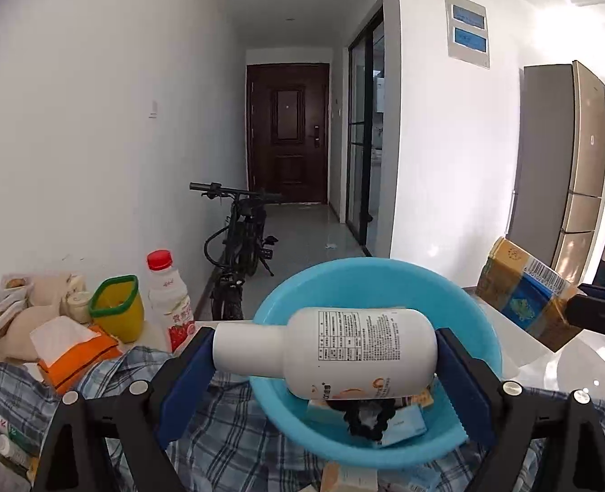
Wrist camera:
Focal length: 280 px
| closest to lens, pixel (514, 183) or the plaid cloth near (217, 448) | The plaid cloth near (217, 448). |
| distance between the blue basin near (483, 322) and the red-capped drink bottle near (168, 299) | 44.5 cm. |
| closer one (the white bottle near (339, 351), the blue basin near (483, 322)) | The white bottle. |
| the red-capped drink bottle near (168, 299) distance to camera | 37.6 cm. |
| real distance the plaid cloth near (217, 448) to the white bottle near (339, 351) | 26.6 cm. |
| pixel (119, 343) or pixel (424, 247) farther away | Pixel (424, 247). |
